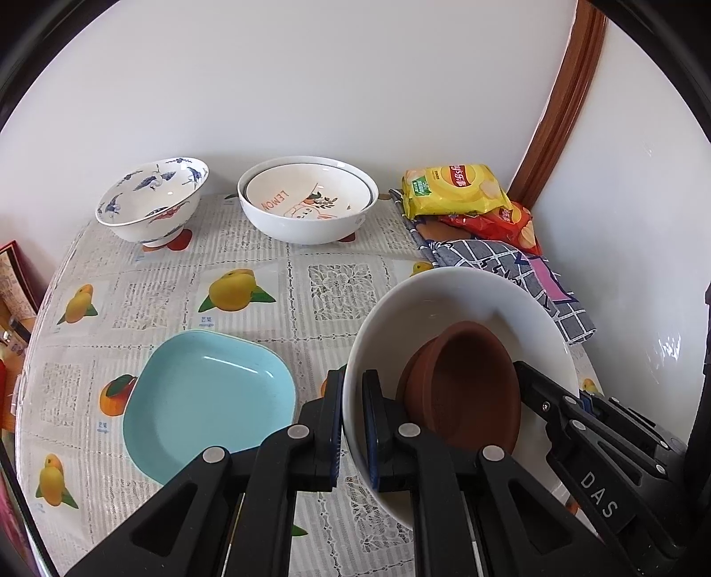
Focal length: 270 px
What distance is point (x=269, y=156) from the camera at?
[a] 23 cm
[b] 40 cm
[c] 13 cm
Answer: [b] 40 cm
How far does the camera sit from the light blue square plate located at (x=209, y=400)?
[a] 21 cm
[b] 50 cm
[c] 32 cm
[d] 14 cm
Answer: [a] 21 cm
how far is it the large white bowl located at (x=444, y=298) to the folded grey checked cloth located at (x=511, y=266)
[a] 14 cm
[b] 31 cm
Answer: [b] 31 cm
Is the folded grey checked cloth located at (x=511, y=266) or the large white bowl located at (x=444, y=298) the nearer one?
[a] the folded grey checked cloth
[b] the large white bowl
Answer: [b] the large white bowl
